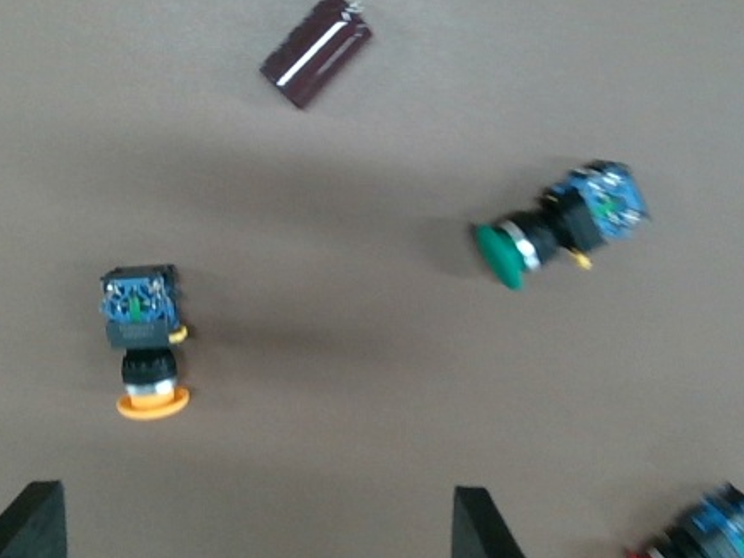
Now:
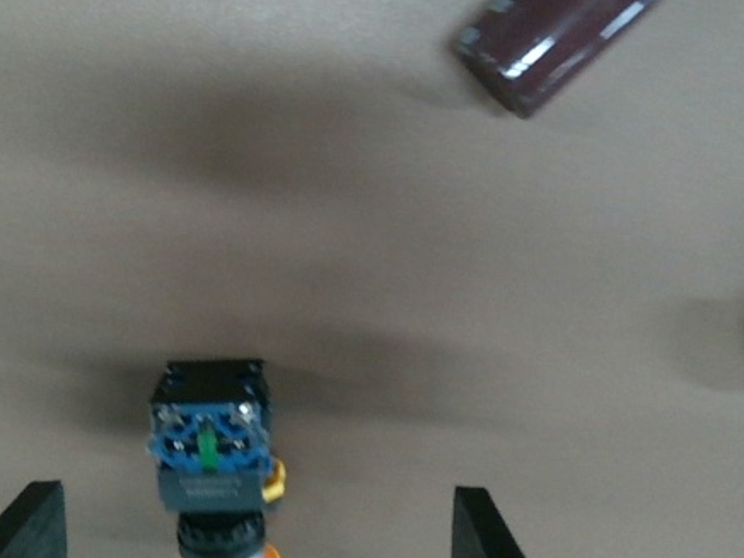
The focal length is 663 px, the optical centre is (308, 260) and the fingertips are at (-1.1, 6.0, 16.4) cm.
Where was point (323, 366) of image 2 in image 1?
[209, 267]
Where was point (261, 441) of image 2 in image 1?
[165, 303]
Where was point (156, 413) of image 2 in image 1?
[104, 287]
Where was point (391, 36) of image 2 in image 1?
[231, 68]
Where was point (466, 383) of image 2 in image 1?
[298, 277]
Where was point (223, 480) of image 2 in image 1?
[143, 327]
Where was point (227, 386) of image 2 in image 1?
[146, 271]
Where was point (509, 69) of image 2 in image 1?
[278, 81]
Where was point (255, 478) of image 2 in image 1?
[162, 325]
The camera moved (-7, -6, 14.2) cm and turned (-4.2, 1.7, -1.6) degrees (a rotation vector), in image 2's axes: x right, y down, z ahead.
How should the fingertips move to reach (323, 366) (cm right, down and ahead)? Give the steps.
In image 1: (209, 267)
Lens distortion: small
Without the rotation = (209, 267) rotated by (4.2, -1.7, 1.6) degrees = (189, 215)
Parallax in y = 215 - 366 = -151 px
Pixels from centre = 215 - 260 = -45 px
Depth = (focal length * move down - pixels from centre * move ahead) / parallax = (663 * (-6) - (-45) * 14.2) / (-151) = (-3978 - (-639)) / (-151) = -3339 / (-151) = 22.1 cm
Right of the camera = (x - centre x) * depth / focal length = (323 - 308) * 22.1 / 663 = 0.5 cm
Down from the camera = (y - centre y) * depth / focal length = (366 - 260) * 22.1 / 663 = 3.5 cm
From the fingertips = (right, down, depth) - fingertips = (0.5, 3.5, 22.1) - (-1.1, 6.0, 16.4) = (1.6, -2.5, 5.7) cm
Would the fingertips close on that exact spot? no
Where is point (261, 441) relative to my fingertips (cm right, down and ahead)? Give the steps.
In image 1: (165, 303)
Lens distortion: small
Without the rotation = (165, 303) rotated by (4.2, -1.7, 1.6) degrees = (144, 250)
Parallax in y = 250 - 441 = -191 px
Pixels from centre = 250 - 260 = -10 px
Depth = (focal length * move down - pixels from centre * move ahead) / parallax = (663 * (-6) - (-10) * 14.2) / (-191) = (-3978 - (-142)) / (-191) = -3836 / (-191) = 20.1 cm
Right of the camera = (x - centre x) * depth / focal length = (261 - 308) * 20.1 / 663 = -1.4 cm
Down from the camera = (y - centre y) * depth / focal length = (441 - 260) * 20.1 / 663 = 5.5 cm
From the fingertips = (right, down, depth) - fingertips = (-1.4, 5.5, 20.1) - (-1.1, 6.0, 16.4) = (-0.3, -0.5, 3.7) cm
Would the fingertips close on that exact spot? no
